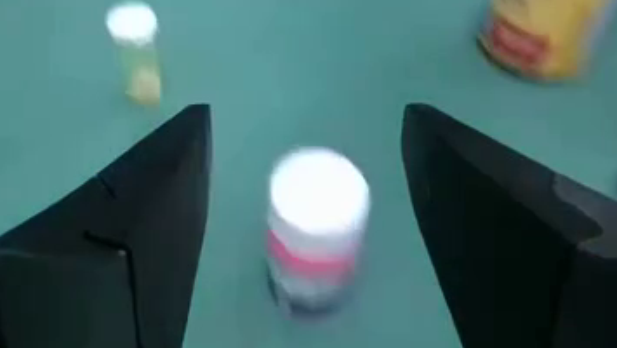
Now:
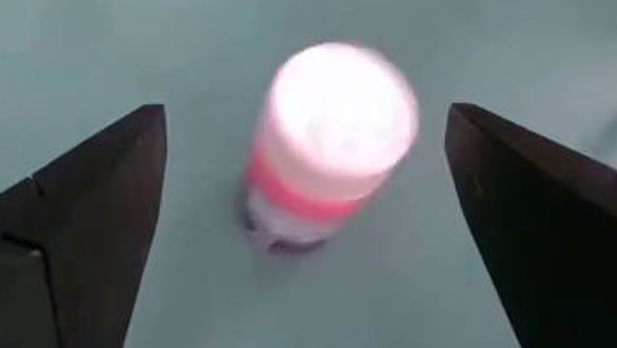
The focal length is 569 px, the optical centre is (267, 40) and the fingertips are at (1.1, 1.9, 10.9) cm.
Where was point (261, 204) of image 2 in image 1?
[278, 274]
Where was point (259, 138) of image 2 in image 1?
[270, 217]
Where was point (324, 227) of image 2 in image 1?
[324, 284]
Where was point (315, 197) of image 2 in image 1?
[308, 255]
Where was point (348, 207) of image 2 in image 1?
[334, 265]
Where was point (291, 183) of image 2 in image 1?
[291, 246]
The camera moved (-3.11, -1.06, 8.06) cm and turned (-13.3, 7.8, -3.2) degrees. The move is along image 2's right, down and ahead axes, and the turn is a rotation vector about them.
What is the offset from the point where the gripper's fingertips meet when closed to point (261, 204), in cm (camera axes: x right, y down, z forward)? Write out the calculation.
In image 1: (278, 274)
Lens distortion: small
With the camera's turn undone = (278, 274) rotated by (13.3, -7.8, 3.2) degrees = (193, 130)
Parallax in y = 130 - 204 = -74 px
Pixels from centre = 130 - 40 = 90 px
Depth = (focal length * move down - pixels from centre * move ahead) / parallax = (569 * (-1.06) - 90 * 8.06) / (-74) = (-603.14 - 725.4) / (-74) = -1328.54 / (-74) = 18.0 cm
Right of the camera = (x - centre x) * depth / focal length = (261 - 267) * 18.0 / 569 = -0.2 cm
Down from the camera = (y - centre y) * depth / focal length = (204 - 40) * 18.0 / 569 = 5.2 cm
Offset = (right, down, depth) - fingertips = (-0.2, 5.2, 18.0) - (1.1, 1.9, 10.9) = (-1.3, 3.3, 7.1) cm
Between the fingers? no
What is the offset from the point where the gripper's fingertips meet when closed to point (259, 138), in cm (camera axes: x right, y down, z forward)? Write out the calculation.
In image 1: (270, 217)
Lens distortion: small
With the camera's turn undone = (270, 217) rotated by (13.3, -7.8, 3.2) degrees = (187, 78)
Parallax in x = 187 - 259 = -72 px
Pixels from centre = 187 - 267 = -80 px
Depth = (focal length * move right - pixels from centre * move ahead) / parallax = (569 * (-3.11) - (-80) * 8.06) / (-72) = (-1769.59 - (-644.8)) / (-72) = -1124.79 / (-72) = 15.6 cm
Right of the camera = (x - centre x) * depth / focal length = (259 - 267) * 15.6 / 569 = -0.2 cm
Down from the camera = (y - centre y) * depth / focal length = (138 - 40) * 15.6 / 569 = 2.7 cm
Offset = (right, down, depth) - fingertips = (-0.2, 2.7, 15.6) - (1.1, 1.9, 10.9) = (-1.3, 0.8, 4.7) cm
Between the fingers? no
